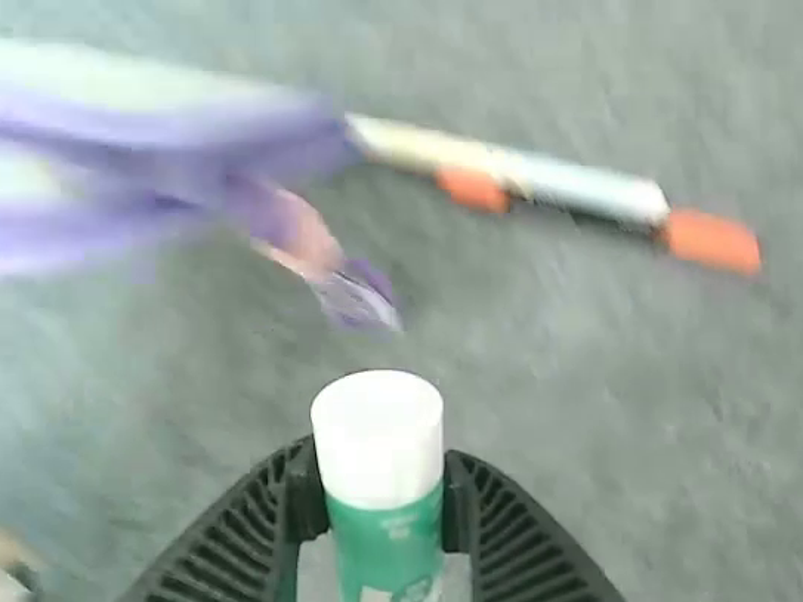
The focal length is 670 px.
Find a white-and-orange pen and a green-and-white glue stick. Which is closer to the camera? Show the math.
White-and-orange pen: pixel (534, 185), depth ≈ 29.5 cm
Green-and-white glue stick: pixel (382, 548), depth ≈ 11.9 cm
Compare the depths: 11.9 < 29.5
Closer: green-and-white glue stick
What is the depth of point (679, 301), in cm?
29.7
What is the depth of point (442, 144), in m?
0.295
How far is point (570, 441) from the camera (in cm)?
29.3
